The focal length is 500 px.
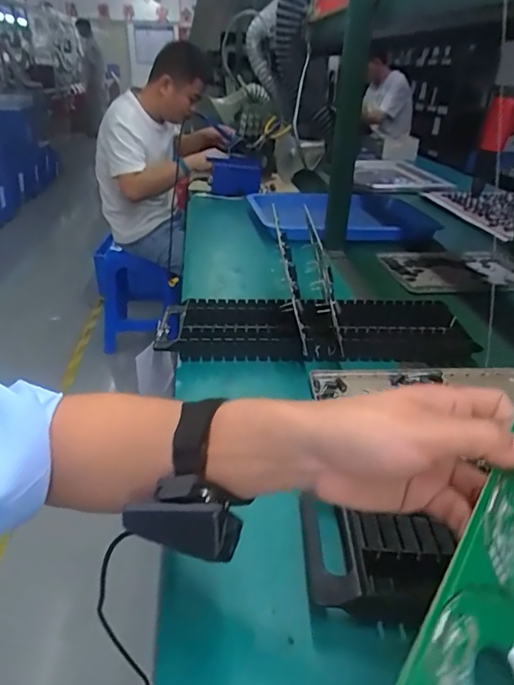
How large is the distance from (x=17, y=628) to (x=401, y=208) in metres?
1.239

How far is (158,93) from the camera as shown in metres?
1.541

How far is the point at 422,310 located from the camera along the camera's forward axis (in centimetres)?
76.8

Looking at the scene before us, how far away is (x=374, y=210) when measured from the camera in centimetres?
139.2

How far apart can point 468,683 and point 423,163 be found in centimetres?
215.0

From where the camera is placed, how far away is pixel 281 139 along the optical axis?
1.520 m

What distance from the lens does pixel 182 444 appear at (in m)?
0.317

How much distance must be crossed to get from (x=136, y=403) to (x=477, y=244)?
1033 mm

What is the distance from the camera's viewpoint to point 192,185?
1484 mm

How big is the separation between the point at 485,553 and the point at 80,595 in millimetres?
542

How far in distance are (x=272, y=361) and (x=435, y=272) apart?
0.505 meters

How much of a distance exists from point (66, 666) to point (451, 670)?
0.553 meters

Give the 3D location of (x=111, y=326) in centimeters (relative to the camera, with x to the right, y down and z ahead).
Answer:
(-60.5, -6.8, 208.3)

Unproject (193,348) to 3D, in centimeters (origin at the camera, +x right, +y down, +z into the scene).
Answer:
(-8.5, 0.8, 67.0)

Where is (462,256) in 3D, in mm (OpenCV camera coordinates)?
(441, -184, 1073)

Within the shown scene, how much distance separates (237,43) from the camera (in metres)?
2.564

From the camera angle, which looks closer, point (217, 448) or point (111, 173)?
point (217, 448)

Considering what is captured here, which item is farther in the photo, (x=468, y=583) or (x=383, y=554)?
(x=383, y=554)

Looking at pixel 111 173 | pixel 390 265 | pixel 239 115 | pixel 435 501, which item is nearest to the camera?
pixel 435 501

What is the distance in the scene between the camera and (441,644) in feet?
0.718

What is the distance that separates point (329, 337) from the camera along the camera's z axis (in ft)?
2.187

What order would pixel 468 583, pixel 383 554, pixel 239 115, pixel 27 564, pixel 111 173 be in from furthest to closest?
pixel 239 115, pixel 111 173, pixel 27 564, pixel 383 554, pixel 468 583
